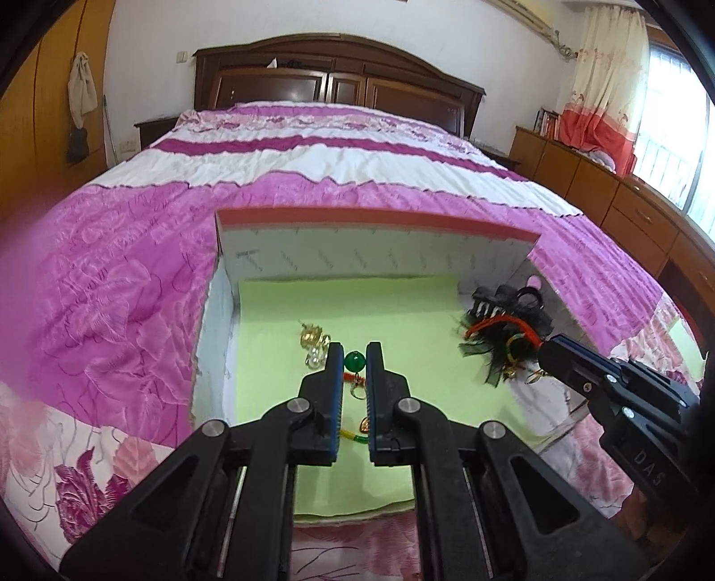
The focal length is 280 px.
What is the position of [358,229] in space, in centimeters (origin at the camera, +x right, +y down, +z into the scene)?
(0.4, -3.7, 18.3)

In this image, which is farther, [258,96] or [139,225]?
[258,96]

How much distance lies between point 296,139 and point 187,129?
540mm

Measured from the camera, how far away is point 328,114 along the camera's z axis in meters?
1.168

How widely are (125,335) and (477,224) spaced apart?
290 millimetres

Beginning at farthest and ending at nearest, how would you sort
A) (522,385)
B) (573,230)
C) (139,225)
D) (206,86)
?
(206,86), (573,230), (139,225), (522,385)

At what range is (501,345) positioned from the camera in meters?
0.198

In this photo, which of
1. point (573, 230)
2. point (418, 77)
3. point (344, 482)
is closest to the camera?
point (344, 482)

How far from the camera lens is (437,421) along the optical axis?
69mm

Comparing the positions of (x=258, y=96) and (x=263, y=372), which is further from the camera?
(x=258, y=96)

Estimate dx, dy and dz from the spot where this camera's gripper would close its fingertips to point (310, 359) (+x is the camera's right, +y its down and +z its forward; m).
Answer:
(-0.028, 0.015, 0.046)

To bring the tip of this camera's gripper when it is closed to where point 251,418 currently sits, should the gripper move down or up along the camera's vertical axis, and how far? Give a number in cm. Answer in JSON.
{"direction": "down", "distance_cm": 4.5}

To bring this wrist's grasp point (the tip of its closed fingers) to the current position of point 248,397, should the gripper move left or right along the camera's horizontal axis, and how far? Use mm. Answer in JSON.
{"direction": "left", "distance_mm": 65}

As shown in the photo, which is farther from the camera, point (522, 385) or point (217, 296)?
point (522, 385)

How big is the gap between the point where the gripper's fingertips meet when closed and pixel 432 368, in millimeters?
86

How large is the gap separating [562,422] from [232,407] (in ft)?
0.820

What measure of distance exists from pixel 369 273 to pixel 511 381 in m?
0.148

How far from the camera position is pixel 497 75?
1.466m

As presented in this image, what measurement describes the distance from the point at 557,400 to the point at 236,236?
0.285m

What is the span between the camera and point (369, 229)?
0.184 metres

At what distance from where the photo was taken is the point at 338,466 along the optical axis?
129mm

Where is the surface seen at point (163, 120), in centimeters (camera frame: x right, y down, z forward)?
(-111.8, -96.8, 111.1)

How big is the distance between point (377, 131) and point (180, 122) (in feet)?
3.204

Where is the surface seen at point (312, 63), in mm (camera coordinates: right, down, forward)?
(-264, -1429, 1328)

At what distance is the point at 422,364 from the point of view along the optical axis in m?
0.190

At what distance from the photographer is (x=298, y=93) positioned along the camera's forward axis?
1.388 m

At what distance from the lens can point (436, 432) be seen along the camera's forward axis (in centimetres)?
6.4
